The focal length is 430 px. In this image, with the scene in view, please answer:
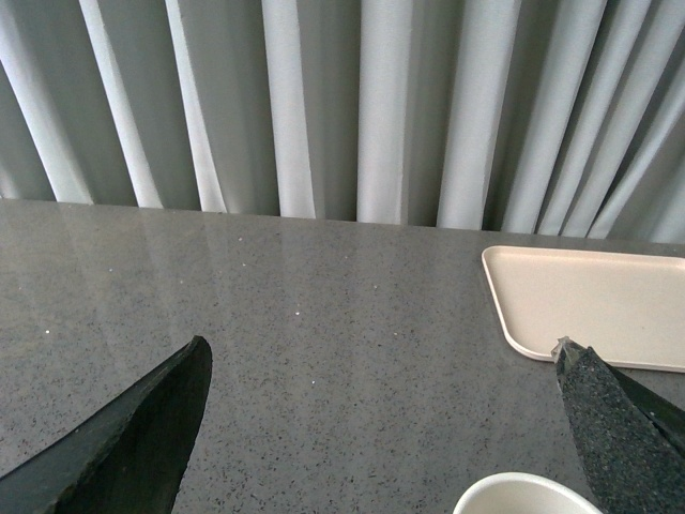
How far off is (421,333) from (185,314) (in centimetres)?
26.8

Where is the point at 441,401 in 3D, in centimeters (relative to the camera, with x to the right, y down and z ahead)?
(9.1, 12.5, 38.6)

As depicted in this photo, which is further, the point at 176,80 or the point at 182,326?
the point at 176,80

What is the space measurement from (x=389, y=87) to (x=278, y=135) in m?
0.175

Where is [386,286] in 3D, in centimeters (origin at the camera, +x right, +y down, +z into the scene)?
(5.7, 2.9, 54.3)

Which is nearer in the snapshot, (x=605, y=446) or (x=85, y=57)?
(x=605, y=446)

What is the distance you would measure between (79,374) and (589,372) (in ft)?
1.487

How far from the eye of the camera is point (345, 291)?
0.532 m

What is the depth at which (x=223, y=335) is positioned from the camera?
1.506 ft

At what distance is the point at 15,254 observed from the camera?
24.00 inches

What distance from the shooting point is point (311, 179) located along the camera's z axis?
2.171 ft

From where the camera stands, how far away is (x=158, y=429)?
7.6 centimetres

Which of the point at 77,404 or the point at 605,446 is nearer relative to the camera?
the point at 605,446

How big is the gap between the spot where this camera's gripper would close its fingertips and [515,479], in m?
0.193

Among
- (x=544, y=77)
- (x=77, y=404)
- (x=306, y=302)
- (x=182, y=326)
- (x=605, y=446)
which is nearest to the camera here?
(x=605, y=446)

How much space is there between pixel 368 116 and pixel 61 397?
1.618ft

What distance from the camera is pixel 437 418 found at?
14.57 inches

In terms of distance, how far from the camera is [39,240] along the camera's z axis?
644 mm

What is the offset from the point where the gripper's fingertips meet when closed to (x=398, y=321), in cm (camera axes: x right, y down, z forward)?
(5.5, 4.4, 38.0)

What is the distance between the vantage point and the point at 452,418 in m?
0.370

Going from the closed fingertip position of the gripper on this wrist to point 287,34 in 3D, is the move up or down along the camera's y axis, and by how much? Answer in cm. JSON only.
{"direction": "up", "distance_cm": 31.2}

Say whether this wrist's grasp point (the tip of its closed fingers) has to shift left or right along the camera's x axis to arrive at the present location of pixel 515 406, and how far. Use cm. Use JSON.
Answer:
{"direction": "right", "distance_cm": 14.7}

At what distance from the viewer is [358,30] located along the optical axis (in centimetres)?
56.9

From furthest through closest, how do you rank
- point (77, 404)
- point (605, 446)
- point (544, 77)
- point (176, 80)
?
point (176, 80) > point (544, 77) > point (77, 404) > point (605, 446)

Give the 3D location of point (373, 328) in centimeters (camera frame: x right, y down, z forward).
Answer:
(3.5, 7.1, 47.2)

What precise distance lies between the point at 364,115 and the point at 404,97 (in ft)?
0.204

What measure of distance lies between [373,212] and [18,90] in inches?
22.36
